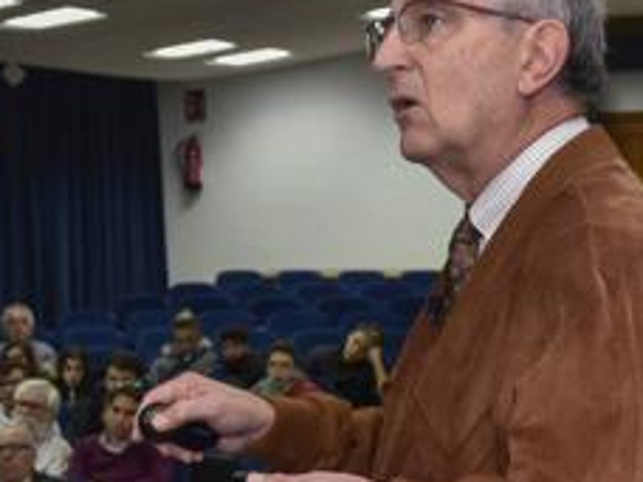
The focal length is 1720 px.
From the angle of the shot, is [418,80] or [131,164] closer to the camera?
[418,80]

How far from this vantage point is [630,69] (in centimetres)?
1601

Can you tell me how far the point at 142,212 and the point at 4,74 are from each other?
125 inches

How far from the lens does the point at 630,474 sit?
121cm

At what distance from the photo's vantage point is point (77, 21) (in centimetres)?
1257

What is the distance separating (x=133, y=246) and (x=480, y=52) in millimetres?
15882

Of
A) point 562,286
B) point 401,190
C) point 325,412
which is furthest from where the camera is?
point 401,190

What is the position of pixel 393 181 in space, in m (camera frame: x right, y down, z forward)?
(0.70, -0.58, 17.16)

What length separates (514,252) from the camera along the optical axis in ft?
4.38

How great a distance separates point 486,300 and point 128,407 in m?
5.92

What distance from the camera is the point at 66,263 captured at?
1544 cm

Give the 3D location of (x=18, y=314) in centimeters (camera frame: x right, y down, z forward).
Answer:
(-184, 44, 1037)

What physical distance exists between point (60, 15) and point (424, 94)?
36.7ft

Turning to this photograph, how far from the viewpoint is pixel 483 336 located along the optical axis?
4.35 ft

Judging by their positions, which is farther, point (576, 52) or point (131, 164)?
point (131, 164)

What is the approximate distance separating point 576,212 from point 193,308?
12532mm

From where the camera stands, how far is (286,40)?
15.2 metres

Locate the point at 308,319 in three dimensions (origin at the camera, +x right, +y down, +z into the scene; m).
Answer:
(-0.09, 0.56, 12.27)

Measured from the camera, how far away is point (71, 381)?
941cm

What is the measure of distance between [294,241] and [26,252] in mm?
3635

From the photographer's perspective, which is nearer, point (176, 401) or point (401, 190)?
point (176, 401)

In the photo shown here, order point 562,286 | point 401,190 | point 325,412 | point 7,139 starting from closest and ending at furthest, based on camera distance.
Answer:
point 562,286
point 325,412
point 7,139
point 401,190

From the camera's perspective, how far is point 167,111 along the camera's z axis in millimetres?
17969
